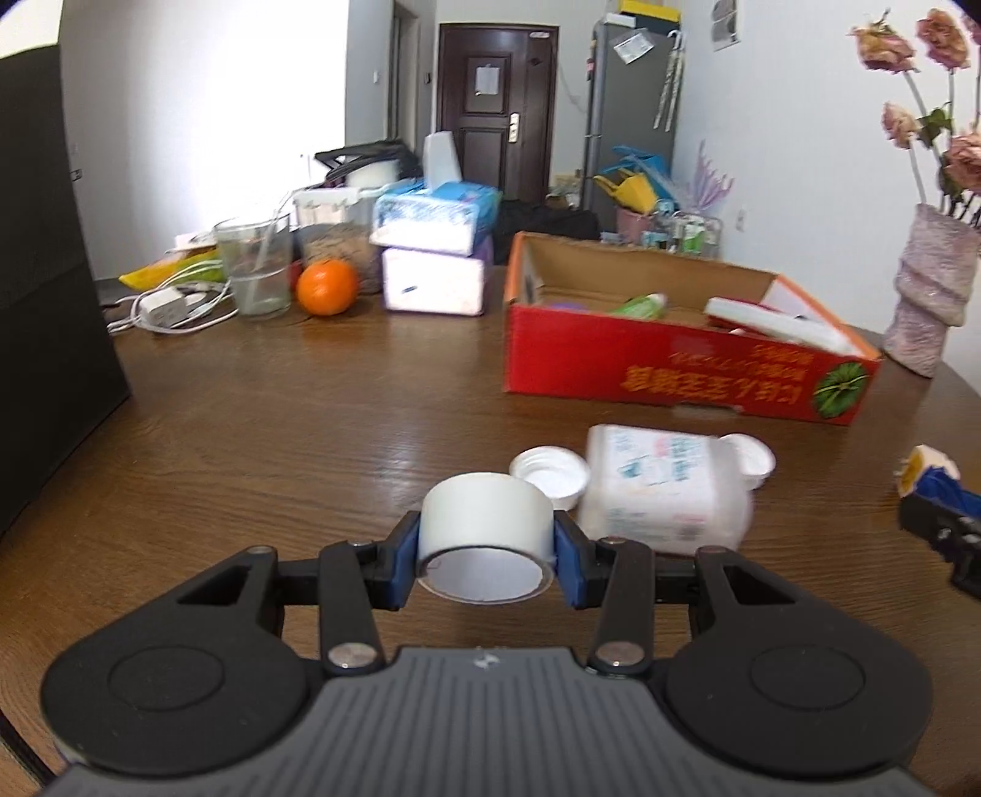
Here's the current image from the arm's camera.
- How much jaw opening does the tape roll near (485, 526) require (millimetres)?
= 38
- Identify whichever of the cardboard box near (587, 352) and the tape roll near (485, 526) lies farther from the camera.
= cardboard box
